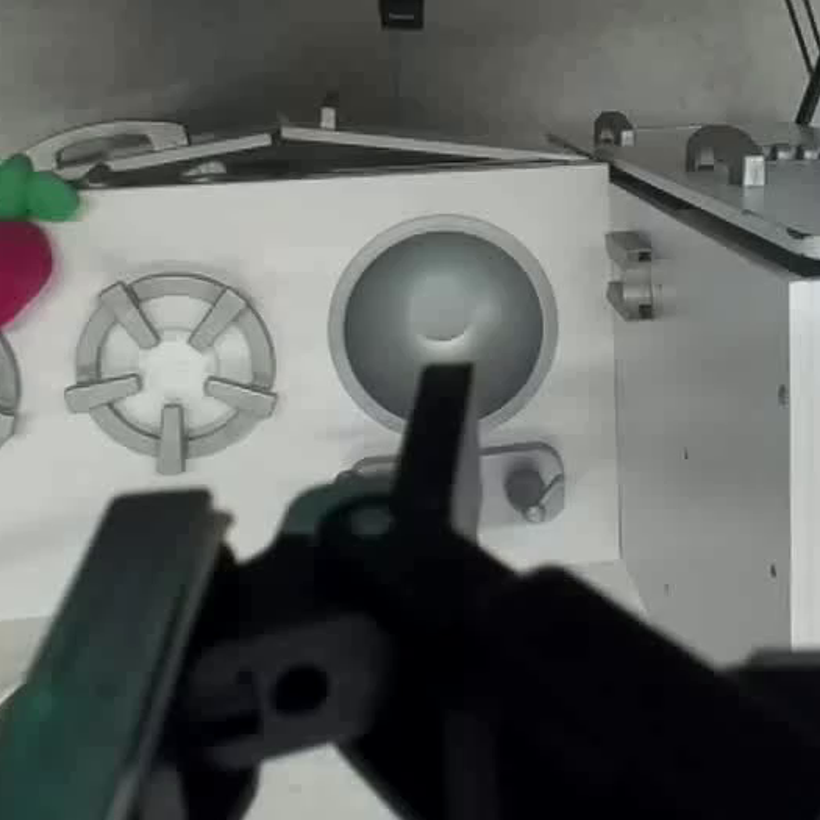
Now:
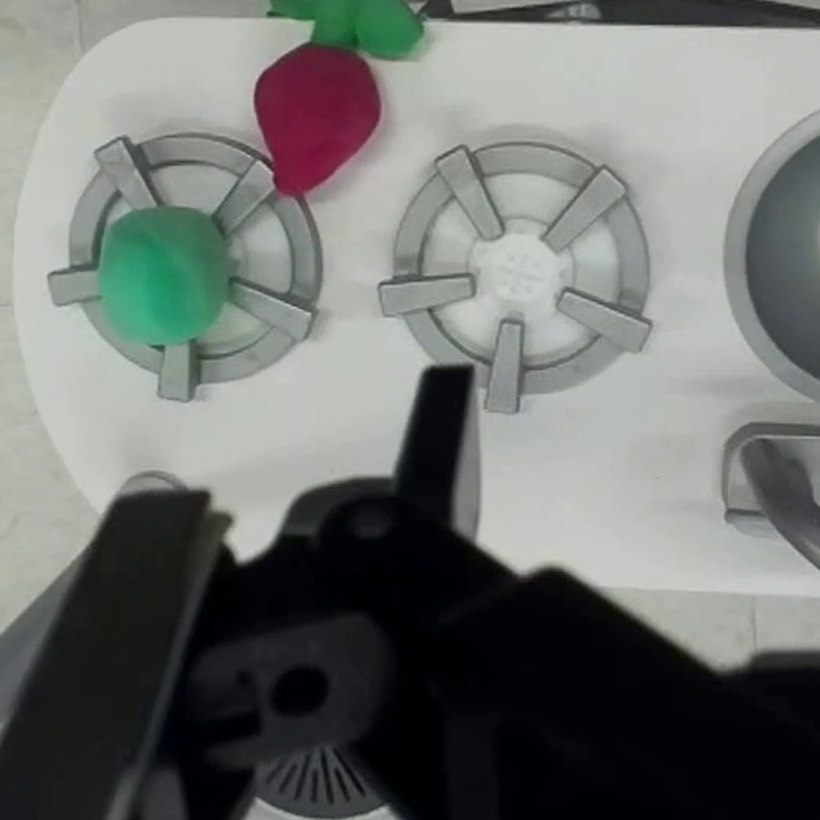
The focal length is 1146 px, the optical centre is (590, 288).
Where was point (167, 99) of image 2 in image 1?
out of view
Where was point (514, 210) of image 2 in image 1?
[165, 323]
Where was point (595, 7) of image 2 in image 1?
[222, 163]
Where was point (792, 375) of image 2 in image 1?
[388, 420]
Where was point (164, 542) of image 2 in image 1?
on the gripper
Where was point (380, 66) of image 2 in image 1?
[50, 227]
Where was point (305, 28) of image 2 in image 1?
out of view
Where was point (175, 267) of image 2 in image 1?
out of view
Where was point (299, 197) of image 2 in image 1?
out of view
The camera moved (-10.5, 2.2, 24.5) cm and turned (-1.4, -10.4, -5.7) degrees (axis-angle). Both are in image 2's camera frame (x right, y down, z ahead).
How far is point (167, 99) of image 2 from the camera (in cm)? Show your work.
In image 1: out of view, so can't triangulate
Depth ≈ 57.7 cm
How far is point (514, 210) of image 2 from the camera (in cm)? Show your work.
In image 1: (165, 323)
Lens distortion: small
Without the rotation = (165, 323) rotated by (1.4, 10.4, 5.7) degrees = (389, 264)
Shift in x = 389 - 514 = -125 px
Pixels from centre = 389 - 590 = -201 px
Depth = (focal length · move right - pixels from centre · move ahead) / shift = (1146 · (-10.5) - (-201) · 24.5) / (-125) = (-12033 - (-4924.5)) / (-125) = -7108.5 / (-125) = 56.9 cm
